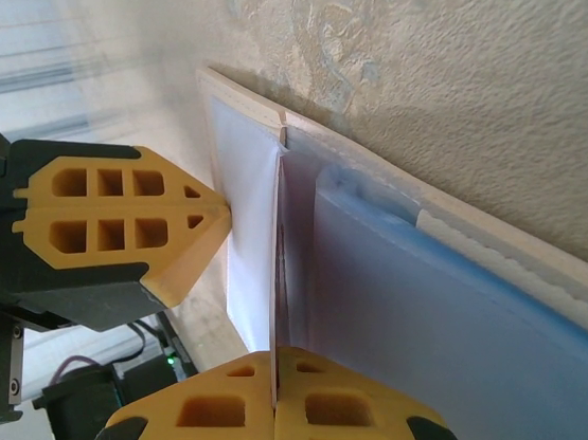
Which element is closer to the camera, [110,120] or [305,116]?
[305,116]

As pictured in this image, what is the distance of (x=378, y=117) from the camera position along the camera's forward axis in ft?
0.253

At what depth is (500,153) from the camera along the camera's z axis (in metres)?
0.059

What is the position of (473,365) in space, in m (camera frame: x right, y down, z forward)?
(0.031, 0.025, 0.074)

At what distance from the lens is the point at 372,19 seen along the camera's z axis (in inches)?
2.77

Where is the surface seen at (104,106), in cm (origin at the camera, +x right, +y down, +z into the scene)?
(-17.1, -10.3, 36.7)

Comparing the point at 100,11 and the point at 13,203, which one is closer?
the point at 13,203

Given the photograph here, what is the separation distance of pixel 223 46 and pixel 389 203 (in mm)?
74

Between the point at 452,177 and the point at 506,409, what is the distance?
4.0 cm

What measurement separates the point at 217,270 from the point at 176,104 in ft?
0.280

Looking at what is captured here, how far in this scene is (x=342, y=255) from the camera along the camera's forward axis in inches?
3.78

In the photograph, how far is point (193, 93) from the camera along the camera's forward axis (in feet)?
0.514

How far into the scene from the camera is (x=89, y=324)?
0.477 ft

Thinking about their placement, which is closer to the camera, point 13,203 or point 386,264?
point 386,264

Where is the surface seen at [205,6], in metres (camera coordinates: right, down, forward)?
(-0.027, -0.064, 0.123)

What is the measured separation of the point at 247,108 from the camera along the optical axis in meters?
0.114

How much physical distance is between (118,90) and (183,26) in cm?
16.8

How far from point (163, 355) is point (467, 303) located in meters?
0.454

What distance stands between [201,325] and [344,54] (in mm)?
271

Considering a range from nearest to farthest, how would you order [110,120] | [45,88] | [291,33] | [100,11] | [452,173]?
[452,173] < [291,33] < [100,11] < [110,120] < [45,88]

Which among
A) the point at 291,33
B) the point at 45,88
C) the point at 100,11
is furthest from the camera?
the point at 45,88

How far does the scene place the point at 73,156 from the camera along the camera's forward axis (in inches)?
5.24

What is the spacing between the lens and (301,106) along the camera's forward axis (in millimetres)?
98
